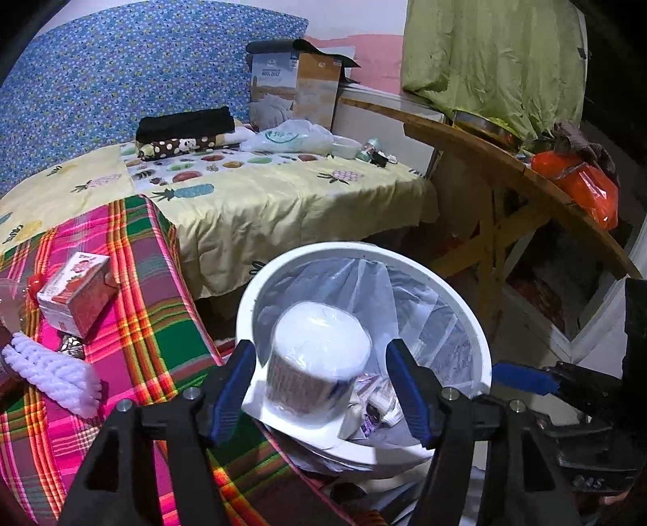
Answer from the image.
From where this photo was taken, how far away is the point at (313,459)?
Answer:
Approximately 13.7 centimeters.
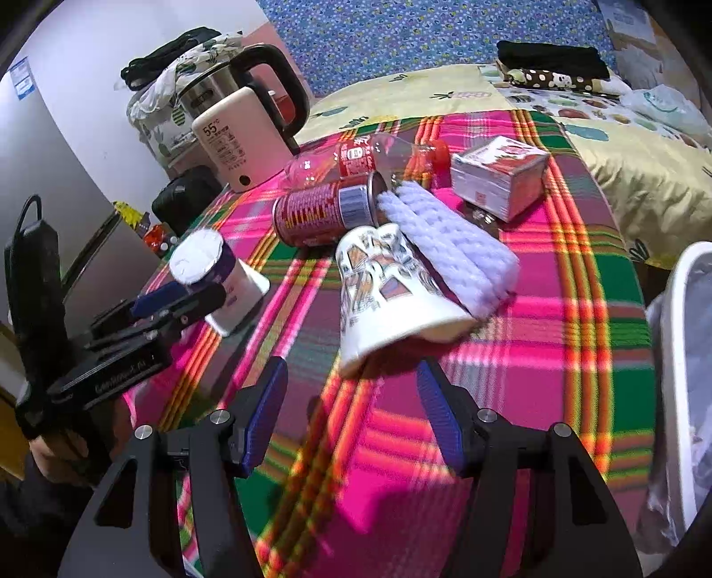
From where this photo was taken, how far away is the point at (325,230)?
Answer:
Approximately 19.3 centimeters.
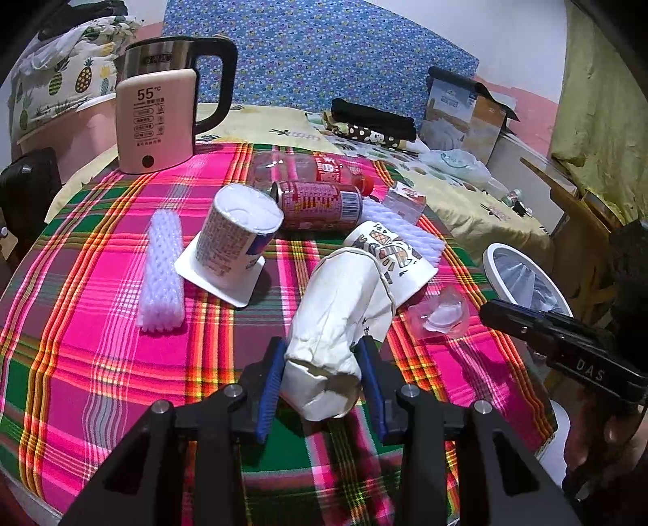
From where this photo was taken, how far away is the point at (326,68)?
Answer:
Approximately 99.1 centimeters.
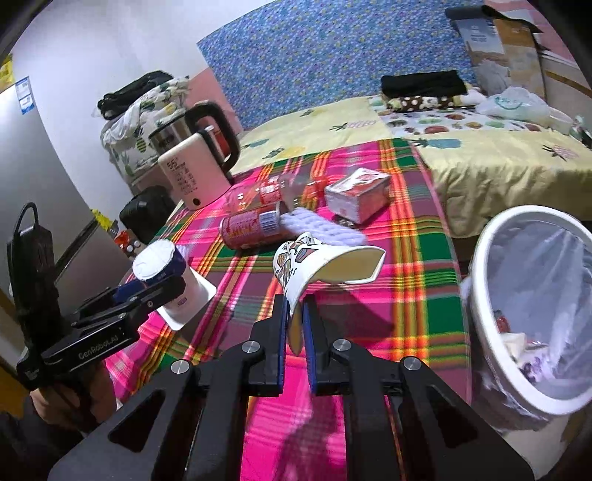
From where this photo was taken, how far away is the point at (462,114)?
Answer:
Approximately 59.2 centimeters.
